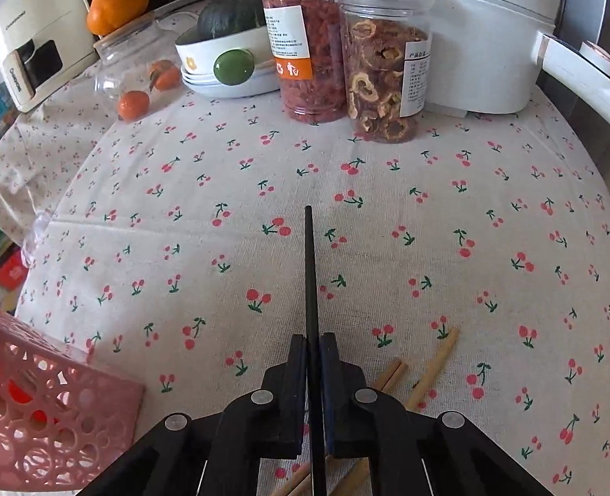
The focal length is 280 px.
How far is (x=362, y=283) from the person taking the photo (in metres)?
0.139

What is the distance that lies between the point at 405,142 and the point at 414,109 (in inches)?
1.12

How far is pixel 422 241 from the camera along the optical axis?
5.77 inches

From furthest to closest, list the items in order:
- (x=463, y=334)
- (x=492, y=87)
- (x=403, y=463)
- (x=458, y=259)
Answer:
(x=492, y=87) → (x=458, y=259) → (x=463, y=334) → (x=403, y=463)

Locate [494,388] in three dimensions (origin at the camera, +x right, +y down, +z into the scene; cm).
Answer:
(9.2, 6.6, 10.0)

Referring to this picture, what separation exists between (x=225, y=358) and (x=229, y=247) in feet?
0.212

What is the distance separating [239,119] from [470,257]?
0.215 meters

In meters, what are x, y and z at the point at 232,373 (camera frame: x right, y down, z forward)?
(-0.036, 0.060, 0.124)

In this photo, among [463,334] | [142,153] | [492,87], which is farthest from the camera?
[142,153]

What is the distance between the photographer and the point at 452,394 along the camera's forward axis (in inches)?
4.08

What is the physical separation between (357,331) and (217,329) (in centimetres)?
7.2

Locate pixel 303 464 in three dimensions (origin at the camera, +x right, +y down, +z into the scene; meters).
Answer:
(-0.001, 0.095, 0.097)

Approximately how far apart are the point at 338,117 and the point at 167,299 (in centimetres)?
18.5

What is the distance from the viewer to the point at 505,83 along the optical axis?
0.154 meters

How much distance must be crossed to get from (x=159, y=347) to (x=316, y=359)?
91mm

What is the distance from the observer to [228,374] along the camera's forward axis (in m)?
0.124

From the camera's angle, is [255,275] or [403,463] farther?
[255,275]

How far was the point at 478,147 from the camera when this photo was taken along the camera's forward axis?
0.181 m

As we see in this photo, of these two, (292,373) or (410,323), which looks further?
(410,323)

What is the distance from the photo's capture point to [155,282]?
0.156 metres

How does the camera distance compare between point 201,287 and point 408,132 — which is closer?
point 201,287

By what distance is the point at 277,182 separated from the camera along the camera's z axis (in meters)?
0.182

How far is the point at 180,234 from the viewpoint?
0.564ft
